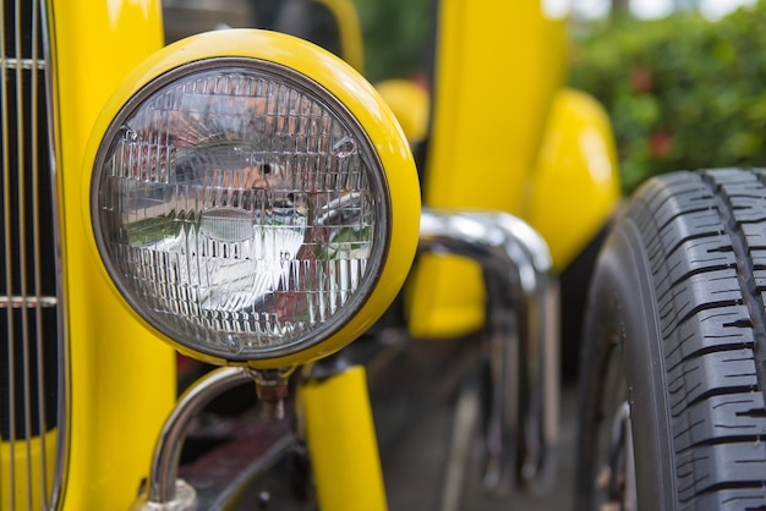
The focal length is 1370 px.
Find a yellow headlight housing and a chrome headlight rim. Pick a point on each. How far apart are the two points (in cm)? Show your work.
Yellow headlight housing: at (252, 199), depth ≈ 81.9 cm
Chrome headlight rim: at (340, 115), depth ≈ 80.0 cm
Difference across the image ≈ 7.2 cm
Depth difference = 81.9 − 80.0 = 1.9 cm
Straight-line distance = √(difference across the image² + depth difference²) = √(7.2² + 1.9²) = 7.4 cm
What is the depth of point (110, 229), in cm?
82.7
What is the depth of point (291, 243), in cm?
81.9
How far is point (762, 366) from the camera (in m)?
0.844
